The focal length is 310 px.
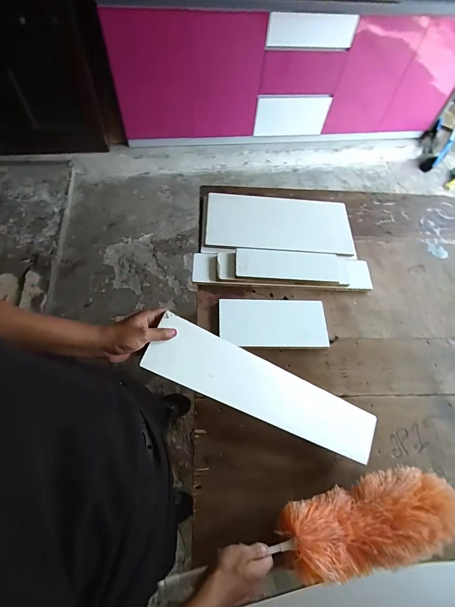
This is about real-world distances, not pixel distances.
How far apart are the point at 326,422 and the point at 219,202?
751 mm

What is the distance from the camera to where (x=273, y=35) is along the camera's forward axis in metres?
1.649

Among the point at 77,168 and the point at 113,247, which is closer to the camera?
the point at 113,247

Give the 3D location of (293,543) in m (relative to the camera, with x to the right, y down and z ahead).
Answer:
(0.117, 0.428, 0.558)

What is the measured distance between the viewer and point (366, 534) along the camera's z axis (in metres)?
0.551

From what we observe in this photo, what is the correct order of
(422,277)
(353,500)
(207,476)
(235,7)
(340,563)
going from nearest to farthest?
1. (340,563)
2. (353,500)
3. (207,476)
4. (422,277)
5. (235,7)

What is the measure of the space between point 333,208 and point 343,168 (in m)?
1.557

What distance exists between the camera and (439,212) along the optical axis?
115.1 cm

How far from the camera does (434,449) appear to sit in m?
0.782

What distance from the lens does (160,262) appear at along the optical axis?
6.331 ft

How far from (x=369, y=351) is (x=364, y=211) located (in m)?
0.535

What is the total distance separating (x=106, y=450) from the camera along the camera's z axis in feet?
1.089

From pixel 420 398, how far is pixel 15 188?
2567mm

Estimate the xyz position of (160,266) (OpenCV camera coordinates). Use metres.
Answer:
(-0.408, -0.229, 1.911)

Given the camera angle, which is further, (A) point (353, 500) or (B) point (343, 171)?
(B) point (343, 171)

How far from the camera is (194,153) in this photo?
221.7 centimetres

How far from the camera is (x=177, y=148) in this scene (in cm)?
220.0

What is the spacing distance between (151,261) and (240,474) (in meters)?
1.467

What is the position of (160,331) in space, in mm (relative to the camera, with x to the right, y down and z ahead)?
(-115, 48, 535)

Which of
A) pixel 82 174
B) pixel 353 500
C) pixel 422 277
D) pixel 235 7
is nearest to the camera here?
pixel 353 500

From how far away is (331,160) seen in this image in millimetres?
2321

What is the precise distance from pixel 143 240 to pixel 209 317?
49.95 inches

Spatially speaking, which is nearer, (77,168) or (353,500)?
(353,500)
